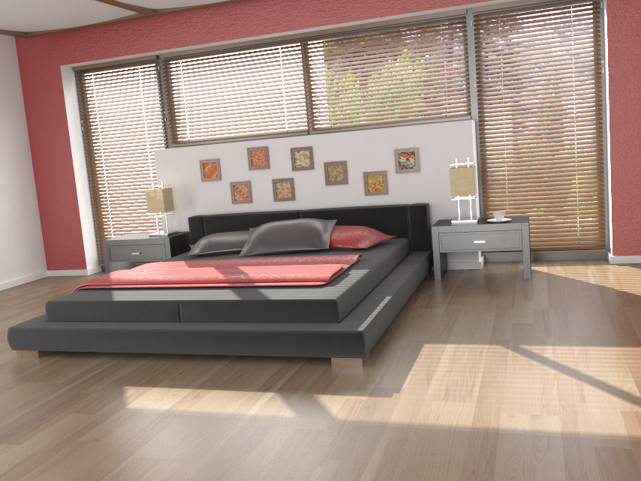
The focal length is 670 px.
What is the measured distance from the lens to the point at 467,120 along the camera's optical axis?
5302mm

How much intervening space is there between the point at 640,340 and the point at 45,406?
291 centimetres

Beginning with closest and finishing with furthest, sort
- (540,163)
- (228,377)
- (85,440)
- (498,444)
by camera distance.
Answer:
(498,444) < (85,440) < (228,377) < (540,163)

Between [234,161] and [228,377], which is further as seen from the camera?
[234,161]

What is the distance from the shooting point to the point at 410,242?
17.7 feet

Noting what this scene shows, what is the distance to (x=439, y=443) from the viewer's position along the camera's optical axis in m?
2.41

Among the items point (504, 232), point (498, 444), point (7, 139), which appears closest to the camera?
point (498, 444)

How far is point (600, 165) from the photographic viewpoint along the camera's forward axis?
531 cm

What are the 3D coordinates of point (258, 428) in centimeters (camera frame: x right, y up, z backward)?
(-25, -75, -265)

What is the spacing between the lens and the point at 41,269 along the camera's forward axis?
6826 mm

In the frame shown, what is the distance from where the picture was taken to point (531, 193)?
217 inches

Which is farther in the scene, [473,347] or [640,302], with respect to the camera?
[640,302]

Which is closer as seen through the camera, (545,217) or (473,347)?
(473,347)

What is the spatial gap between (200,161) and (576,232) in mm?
3291

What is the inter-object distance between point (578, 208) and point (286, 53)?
9.34ft

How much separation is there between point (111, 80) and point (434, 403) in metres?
5.05

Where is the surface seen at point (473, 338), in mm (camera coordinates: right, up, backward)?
(825, -529, -3603)

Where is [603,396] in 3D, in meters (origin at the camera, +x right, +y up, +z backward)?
(1.14, -0.63, -2.71)

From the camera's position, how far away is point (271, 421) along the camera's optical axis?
2.71 m

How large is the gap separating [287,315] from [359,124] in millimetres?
2786

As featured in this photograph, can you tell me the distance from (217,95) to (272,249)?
1.94 metres

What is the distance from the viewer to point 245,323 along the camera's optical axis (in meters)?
3.56

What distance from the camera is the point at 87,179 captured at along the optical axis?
681 centimetres
